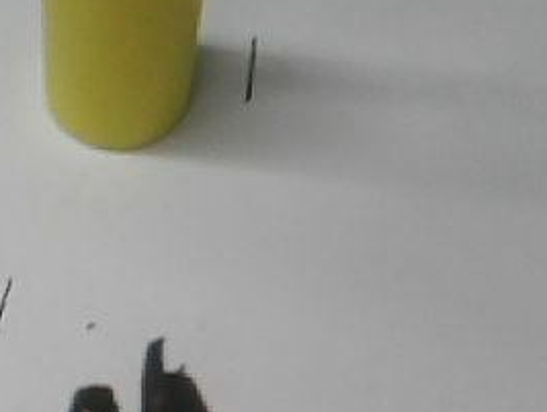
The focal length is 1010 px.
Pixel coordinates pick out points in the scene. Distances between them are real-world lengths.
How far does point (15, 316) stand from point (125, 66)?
104mm

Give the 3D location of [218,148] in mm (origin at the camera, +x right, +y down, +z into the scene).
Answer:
(-23, -24, 426)

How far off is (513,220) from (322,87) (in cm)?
9.7

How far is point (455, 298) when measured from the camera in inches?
15.81

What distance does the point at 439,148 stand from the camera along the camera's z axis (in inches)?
17.47

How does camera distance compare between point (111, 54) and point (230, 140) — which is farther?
point (230, 140)

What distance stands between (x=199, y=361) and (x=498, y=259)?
0.128 m

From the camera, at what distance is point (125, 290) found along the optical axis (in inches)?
14.99

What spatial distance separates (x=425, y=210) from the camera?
42.4cm

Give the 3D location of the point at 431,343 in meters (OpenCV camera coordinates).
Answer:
(0.057, 0.051, 0.389)

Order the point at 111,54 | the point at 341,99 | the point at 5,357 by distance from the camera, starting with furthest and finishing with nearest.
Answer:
1. the point at 341,99
2. the point at 111,54
3. the point at 5,357

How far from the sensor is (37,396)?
351mm

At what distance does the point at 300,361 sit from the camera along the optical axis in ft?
1.231

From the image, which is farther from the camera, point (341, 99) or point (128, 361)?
point (341, 99)

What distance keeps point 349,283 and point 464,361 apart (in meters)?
0.049

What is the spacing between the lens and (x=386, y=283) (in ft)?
1.313

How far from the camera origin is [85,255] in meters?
0.387

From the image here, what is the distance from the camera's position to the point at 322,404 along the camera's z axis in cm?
36.7

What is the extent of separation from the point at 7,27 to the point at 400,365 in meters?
0.226

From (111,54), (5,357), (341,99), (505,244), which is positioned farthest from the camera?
(341,99)

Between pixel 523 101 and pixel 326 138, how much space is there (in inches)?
3.61

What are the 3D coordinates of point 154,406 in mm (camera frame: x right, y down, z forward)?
(-13, 21, 108)

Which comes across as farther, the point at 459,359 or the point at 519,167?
the point at 519,167
